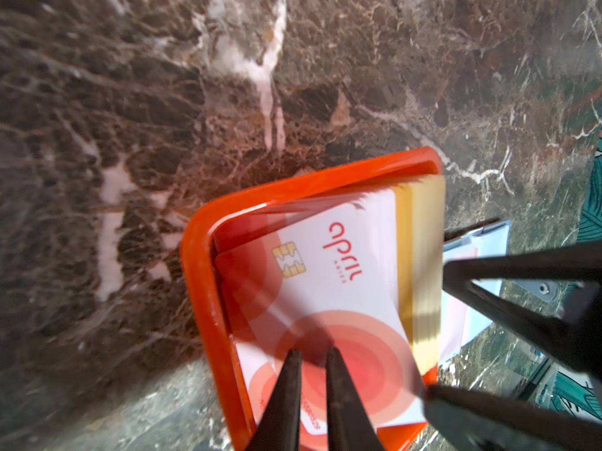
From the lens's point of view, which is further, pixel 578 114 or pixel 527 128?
pixel 578 114

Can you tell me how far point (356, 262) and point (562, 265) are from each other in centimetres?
9.9

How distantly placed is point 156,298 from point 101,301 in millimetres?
15

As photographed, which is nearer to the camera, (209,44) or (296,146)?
(209,44)

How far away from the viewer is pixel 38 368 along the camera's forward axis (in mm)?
77

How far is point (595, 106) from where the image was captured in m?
0.37

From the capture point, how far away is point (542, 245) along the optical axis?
1.106 ft

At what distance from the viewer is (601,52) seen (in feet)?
1.10

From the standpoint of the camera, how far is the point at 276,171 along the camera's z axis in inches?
4.12

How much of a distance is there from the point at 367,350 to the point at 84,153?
0.10 metres

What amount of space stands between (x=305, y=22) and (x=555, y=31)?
0.30 meters

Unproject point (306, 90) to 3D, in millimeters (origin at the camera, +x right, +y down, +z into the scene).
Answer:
(2, -53, 105)

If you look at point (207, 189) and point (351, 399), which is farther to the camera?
point (207, 189)

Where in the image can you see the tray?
(198, 297)

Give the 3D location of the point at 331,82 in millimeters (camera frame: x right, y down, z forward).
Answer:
(14, -60, 110)

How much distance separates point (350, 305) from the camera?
86 mm

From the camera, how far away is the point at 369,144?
129 mm

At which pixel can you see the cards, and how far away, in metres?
[340,273], 0.083 metres

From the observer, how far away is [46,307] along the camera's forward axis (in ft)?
0.25
